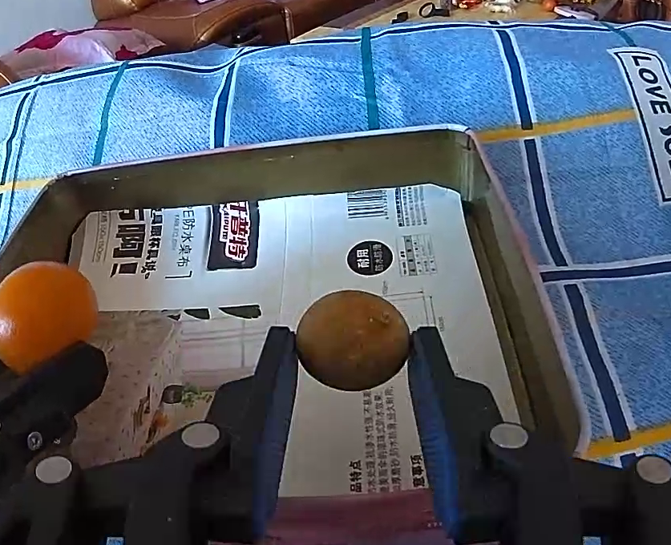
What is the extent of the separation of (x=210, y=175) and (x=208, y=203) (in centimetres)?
1.8

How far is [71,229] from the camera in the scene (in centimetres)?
23.0

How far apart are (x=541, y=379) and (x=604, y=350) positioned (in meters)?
0.057

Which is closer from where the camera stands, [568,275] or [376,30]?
[568,275]

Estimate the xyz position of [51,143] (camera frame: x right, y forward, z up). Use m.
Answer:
(-0.177, 0.261, 0.074)

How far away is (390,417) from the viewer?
159mm

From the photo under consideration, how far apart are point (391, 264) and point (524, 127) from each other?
0.324 feet

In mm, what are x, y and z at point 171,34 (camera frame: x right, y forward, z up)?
(-638, 1656, 897)

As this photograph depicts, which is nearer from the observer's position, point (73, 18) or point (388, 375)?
point (388, 375)

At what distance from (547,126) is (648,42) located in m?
0.100

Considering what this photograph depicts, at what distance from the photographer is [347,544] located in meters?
0.114

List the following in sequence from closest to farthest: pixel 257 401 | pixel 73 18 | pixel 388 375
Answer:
1. pixel 257 401
2. pixel 388 375
3. pixel 73 18

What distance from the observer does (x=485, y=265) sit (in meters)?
0.199

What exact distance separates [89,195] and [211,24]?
1.746 m

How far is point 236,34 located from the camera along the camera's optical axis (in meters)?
1.739

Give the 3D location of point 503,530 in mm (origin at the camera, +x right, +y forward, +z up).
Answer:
(25, 66, -41)

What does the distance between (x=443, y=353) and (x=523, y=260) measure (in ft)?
0.155

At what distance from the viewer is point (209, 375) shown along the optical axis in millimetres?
180

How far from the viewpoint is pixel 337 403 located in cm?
16.5

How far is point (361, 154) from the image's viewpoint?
209 millimetres

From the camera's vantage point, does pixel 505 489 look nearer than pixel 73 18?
Yes

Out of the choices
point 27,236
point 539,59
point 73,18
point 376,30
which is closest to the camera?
point 27,236

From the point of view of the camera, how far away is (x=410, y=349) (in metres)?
0.120
